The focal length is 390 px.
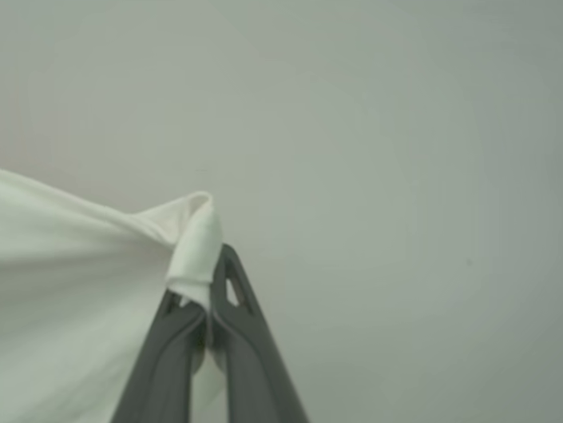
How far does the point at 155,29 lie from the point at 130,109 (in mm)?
60

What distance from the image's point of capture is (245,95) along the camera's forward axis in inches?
11.63

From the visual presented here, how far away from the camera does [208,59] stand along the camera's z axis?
0.288m

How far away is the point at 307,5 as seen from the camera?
0.298 m

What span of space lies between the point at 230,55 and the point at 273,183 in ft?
0.328

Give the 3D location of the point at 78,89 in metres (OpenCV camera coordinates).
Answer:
(-0.149, -0.092, 0.270)

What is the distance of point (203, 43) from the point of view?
0.938 ft

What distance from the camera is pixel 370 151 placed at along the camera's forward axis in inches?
12.36

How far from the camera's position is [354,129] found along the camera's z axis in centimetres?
31.0

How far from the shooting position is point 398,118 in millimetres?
314

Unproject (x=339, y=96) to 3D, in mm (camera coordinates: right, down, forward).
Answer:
(41, -85, 305)

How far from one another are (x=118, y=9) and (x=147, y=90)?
0.200 ft

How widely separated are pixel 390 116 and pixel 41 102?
260 millimetres

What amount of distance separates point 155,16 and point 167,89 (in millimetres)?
52

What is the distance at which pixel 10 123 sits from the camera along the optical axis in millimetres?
263

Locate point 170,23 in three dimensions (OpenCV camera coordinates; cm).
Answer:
(-8.1, -13.8, 28.0)

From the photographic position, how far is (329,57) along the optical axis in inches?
11.85

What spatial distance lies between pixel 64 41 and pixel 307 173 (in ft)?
0.675
